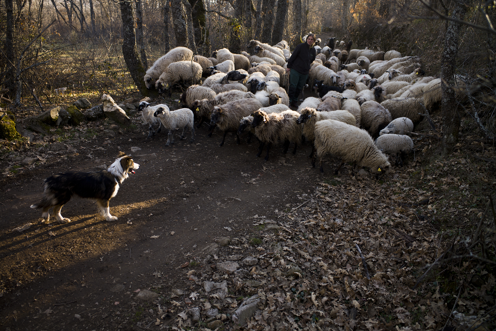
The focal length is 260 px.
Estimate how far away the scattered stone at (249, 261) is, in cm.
440.6
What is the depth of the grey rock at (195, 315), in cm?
354.5
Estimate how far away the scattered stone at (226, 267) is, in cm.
427.0
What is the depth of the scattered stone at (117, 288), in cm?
378.3
